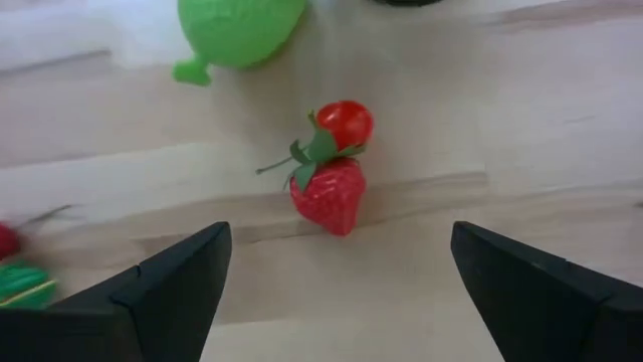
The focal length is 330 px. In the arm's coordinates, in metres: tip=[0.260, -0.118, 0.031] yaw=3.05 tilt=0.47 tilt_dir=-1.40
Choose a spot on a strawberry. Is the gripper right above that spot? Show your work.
Strawberry: pixel (329, 194)
Going straight down, the gripper lands at: (353, 229)
Offset right in the picture ≈ -0.008 m
Offset up in the picture ≈ 0.014 m
Picture right, in the arm's axes = (cos(yaw), sin(yaw)) = (cos(3.05), sin(3.05)) = (-0.996, 0.091)
Picture up, in the arm's axes = (-sin(yaw), cos(yaw)) = (-0.091, -0.996)
Move = offset right * picture right + offset up * picture up = -0.008 * (-0.996, 0.091) + 0.014 * (-0.091, -0.996) = (0.007, -0.015) m
Goal = tip + move = (0.260, -0.118) + (0.007, -0.015) = (0.267, -0.133) m
Length of the move = sqrt(0.007^2 + (-0.015)^2) = 0.017 m
Lined up (within 0.02 m)? 0.017 < 0.02, so yes
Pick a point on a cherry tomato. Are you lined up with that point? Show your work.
Cherry tomato: pixel (345, 123)
Going straight down, the gripper lands at: (353, 229)
Offset right in the picture ≈ -0.002 m
Offset up in the picture ≈ 0.045 m
Picture right, in the arm's axes = (cos(yaw), sin(yaw)) = (cos(3.05), sin(3.05)) = (-0.996, 0.091)
Picture up, in the arm's axes = (-sin(yaw), cos(yaw)) = (-0.091, -0.996)
Move = offset right * picture right + offset up * picture up = -0.002 * (-0.996, 0.091) + 0.045 * (-0.091, -0.996) = (-0.002, -0.045) m
Goal = tip + move = (0.260, -0.118) + (-0.002, -0.045) = (0.258, -0.163) m
Length of the move = sqrt((-0.002)^2 + (-0.045)^2) = 0.045 m
Lined up (within 0.02 m)? 0.045 >= 0.02, so no
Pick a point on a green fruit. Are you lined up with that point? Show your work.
Green fruit: pixel (241, 24)
Going straight down, the gripper lands at: (353, 229)
Offset right in the picture ≈ -0.042 m
Offset up in the picture ≈ 0.081 m
Picture right, in the arm's axes = (cos(yaw), sin(yaw)) = (cos(3.05), sin(3.05)) = (-0.996, 0.091)
Picture up, in the arm's axes = (-sin(yaw), cos(yaw)) = (-0.091, -0.996)
Move = offset right * picture right + offset up * picture up = -0.042 * (-0.996, 0.091) + 0.081 * (-0.091, -0.996) = (0.034, -0.084) m
Goal = tip + move = (0.260, -0.118) + (0.034, -0.084) = (0.294, -0.202) m
Length of the move = sqrt(0.034^2 + (-0.084)^2) = 0.091 m
Lined up (within 0.02 m)? 0.091 >= 0.02, so no
